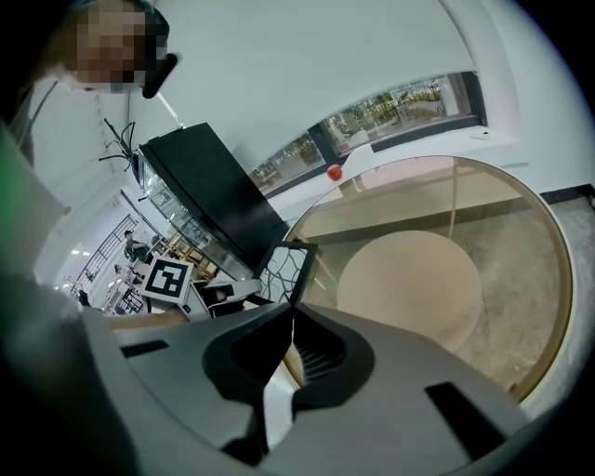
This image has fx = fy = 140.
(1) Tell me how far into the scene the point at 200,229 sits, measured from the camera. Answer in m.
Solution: 0.554 metres
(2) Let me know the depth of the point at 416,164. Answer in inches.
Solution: 12.6 inches
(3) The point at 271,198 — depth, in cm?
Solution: 117.4 centimetres
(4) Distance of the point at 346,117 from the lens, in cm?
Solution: 69.2 centimetres
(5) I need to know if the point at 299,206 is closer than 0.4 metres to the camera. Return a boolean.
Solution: false
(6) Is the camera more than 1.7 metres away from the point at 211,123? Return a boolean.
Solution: false
